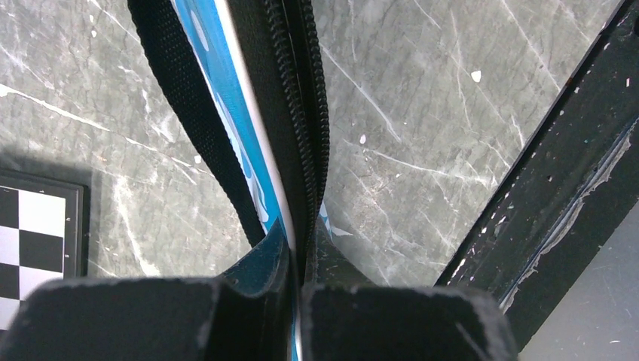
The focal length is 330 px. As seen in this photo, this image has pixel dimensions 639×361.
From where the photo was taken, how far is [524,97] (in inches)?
10.79

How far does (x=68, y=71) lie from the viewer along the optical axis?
25.6 cm

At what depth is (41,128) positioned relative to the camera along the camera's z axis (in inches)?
10.54

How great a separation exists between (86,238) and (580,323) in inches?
19.60

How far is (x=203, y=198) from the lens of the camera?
0.29 m

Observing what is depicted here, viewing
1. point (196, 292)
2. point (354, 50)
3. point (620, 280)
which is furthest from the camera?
point (620, 280)

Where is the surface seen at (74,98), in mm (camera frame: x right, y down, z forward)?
(-199, -68, 262)

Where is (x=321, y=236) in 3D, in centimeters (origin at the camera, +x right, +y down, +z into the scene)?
(0.1, 1.9, 11.3)

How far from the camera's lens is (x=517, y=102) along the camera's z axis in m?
0.28

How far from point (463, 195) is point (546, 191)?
0.08 meters

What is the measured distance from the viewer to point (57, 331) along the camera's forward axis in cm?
3.1

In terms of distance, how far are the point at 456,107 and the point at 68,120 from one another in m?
0.33

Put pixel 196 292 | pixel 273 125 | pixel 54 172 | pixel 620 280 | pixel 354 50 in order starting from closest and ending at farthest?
1. pixel 196 292
2. pixel 273 125
3. pixel 354 50
4. pixel 54 172
5. pixel 620 280

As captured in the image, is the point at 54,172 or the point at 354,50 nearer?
the point at 354,50

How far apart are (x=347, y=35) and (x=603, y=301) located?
0.37 metres

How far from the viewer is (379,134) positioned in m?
0.28

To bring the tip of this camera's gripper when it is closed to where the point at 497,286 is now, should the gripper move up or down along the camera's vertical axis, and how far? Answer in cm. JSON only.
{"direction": "down", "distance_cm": 8.7}

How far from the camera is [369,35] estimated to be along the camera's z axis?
0.26 meters

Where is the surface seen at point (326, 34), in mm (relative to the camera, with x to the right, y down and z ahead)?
(6, -116, 254)

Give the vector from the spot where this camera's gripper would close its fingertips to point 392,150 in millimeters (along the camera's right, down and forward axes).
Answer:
(71, -45, 134)

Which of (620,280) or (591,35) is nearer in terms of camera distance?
(591,35)

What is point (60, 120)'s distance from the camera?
26.7 cm

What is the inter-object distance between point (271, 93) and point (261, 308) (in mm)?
52

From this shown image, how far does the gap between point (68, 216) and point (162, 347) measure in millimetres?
309

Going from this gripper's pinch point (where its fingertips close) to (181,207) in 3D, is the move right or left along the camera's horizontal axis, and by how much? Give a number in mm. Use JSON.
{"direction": "left", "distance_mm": 118}

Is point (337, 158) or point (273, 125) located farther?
point (337, 158)

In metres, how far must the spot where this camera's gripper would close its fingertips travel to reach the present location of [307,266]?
0.06
